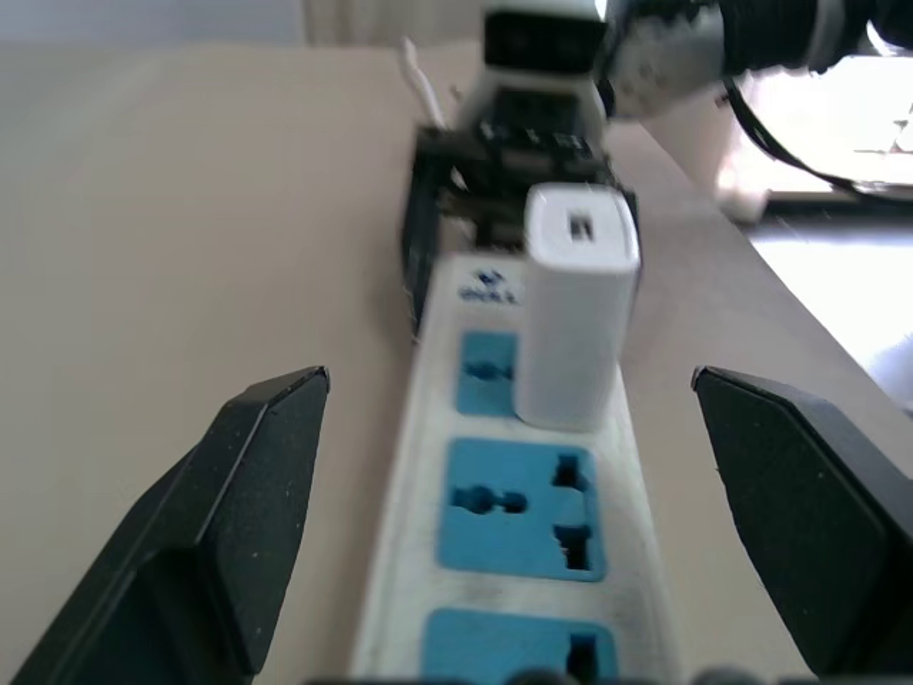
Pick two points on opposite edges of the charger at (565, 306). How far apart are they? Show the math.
True size ≈ 2.3 cm
Endpoints: (521, 303), (630, 311)
Size in the image = √((630 − 521)² + (311 − 303)²) = 109 px
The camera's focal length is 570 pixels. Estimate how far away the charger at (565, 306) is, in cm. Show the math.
Distance from the camera = focal length × true size / size in the image = 570 × 2.3 / 109 = 12.0 cm
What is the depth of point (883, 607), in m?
0.061
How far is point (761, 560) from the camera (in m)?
0.082
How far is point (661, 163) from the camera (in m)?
0.365
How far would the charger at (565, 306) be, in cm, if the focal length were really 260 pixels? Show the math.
Distance from the camera = focal length × true size / size in the image = 260 × 2.3 / 109 = 5.5 cm
